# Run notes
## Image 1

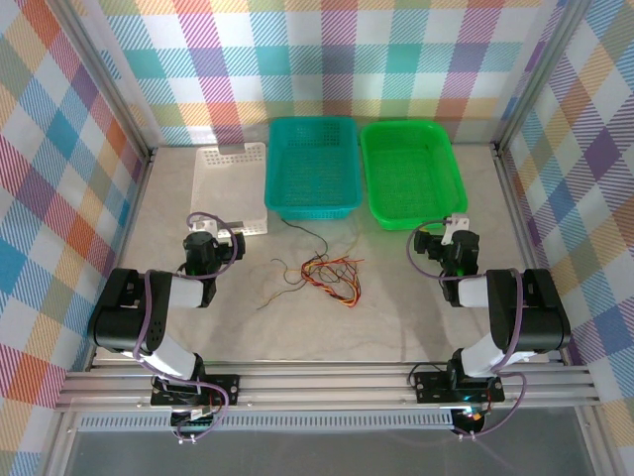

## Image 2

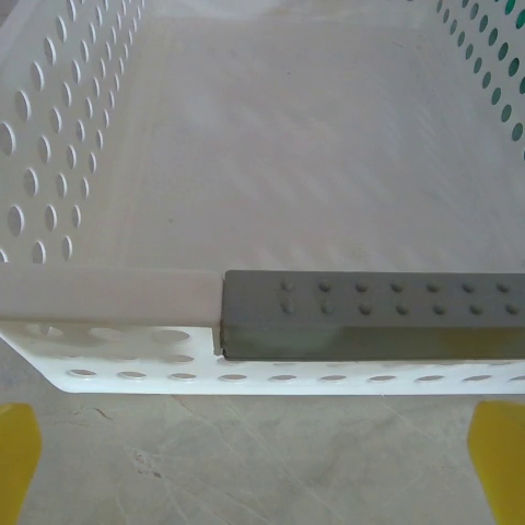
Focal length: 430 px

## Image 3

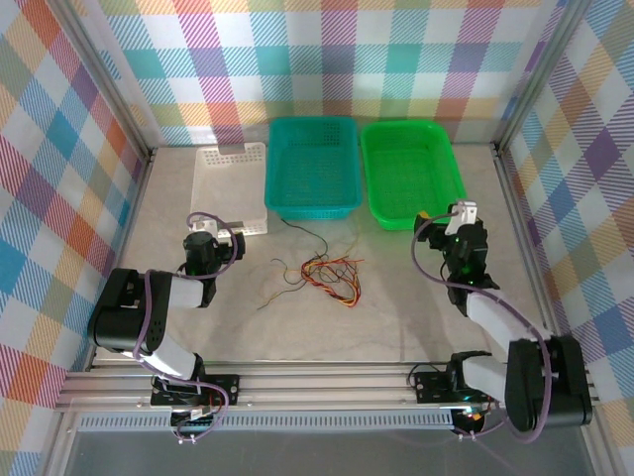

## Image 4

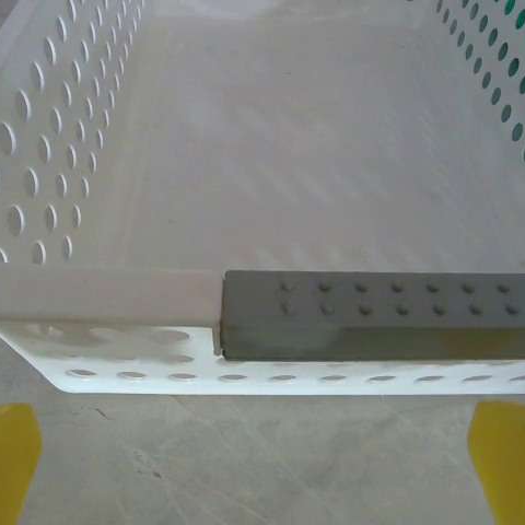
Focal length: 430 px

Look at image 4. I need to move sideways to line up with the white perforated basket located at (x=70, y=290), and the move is 3 cm left.
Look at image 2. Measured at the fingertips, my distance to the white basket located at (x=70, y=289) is 5 cm.
